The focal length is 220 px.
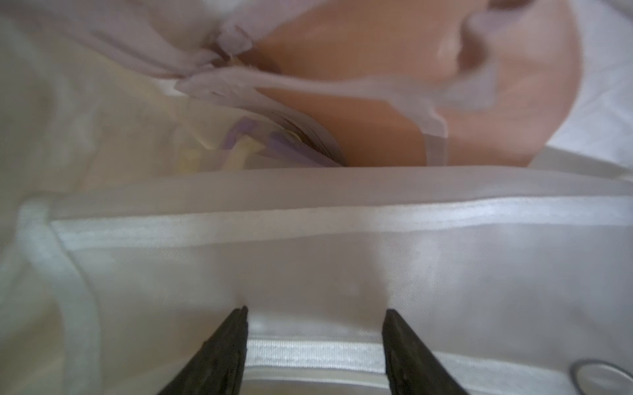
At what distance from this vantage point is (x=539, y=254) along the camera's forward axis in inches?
3.87

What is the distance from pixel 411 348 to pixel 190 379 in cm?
6.6

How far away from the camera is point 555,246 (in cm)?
9.8

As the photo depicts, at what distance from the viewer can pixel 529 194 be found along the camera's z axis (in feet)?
0.308

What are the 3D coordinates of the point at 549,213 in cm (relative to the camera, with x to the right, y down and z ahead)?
(10.1, 0.7, 9.5)

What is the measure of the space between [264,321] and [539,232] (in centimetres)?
12.5

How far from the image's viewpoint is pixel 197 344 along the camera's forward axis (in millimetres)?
100

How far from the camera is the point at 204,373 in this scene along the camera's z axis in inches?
2.47

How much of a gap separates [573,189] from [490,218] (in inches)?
1.37

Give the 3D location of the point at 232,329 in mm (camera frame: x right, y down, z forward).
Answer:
(-30, 45, 80)

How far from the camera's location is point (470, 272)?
9.9 cm

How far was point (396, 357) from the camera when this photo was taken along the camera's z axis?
80mm

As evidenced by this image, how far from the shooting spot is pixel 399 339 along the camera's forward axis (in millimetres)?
78

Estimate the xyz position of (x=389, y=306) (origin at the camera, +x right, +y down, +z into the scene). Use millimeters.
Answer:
(33, 46, 99)

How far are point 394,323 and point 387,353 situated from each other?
0.014 metres

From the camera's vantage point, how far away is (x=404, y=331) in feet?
0.258
